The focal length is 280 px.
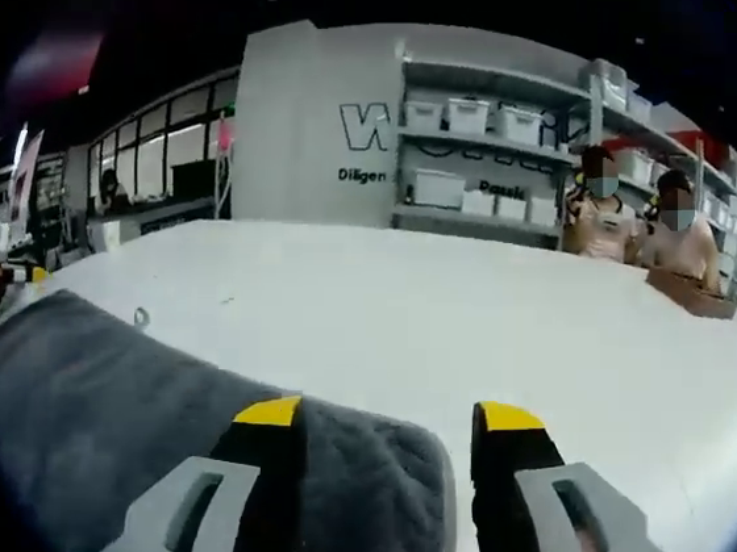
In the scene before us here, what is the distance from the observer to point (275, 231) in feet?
2.52

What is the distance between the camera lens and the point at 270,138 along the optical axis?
239.0cm

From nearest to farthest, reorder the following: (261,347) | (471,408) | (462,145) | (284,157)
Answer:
(471,408)
(261,347)
(462,145)
(284,157)

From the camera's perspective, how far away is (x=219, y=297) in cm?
35.7

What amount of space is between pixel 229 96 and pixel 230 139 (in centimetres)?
130.9

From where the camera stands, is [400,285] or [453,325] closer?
[453,325]

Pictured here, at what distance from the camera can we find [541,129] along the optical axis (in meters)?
1.96

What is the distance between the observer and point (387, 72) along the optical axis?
206.5 centimetres

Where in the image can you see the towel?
(103,383)

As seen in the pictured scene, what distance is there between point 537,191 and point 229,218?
3080mm

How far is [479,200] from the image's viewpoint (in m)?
1.90

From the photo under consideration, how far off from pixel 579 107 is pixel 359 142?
206.3cm

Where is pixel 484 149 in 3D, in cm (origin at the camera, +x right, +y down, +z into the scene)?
(101.8, -112.7, 213.0)

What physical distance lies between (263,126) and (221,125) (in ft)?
1.44

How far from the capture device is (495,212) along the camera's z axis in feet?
6.48

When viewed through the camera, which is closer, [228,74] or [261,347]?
[261,347]

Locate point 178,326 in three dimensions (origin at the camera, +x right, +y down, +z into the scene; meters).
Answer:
(-0.229, 0.060, 0.275)

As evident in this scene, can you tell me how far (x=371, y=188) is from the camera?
2.46 m
